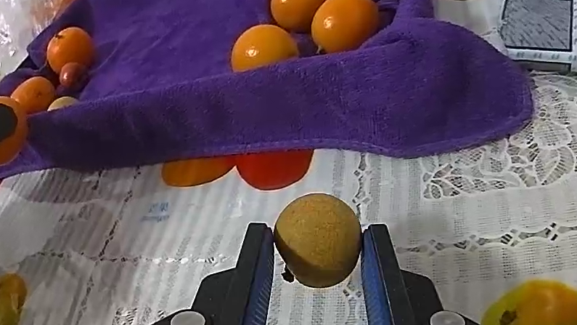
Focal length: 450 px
> Consider two claims. First: the tan speckled fruit at pixel (x=318, y=227) is farther from the lens than the orange fruit at pixel (x=346, y=20). Second: the orange fruit at pixel (x=346, y=20) is farther from the lens than the tan speckled fruit at pixel (x=318, y=227). Which one is correct, the second claim or the first claim? Return JSON.
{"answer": "the second claim"}
> Viewing this photo on a small screen that starts at the top and scrolls down, which of the tan speckled fruit at pixel (x=318, y=227) or the orange fruit at pixel (x=346, y=20) comes into view first? Return JSON.
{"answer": "the orange fruit"}
> Plotting raw top-origin pixel (x, y) centers on a standard y-up chart, which point sits nearer the chart's top, the orange fruit at pixel (x=346, y=20) or the tan speckled fruit at pixel (x=318, y=227)? Return JSON.
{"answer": "the tan speckled fruit"}
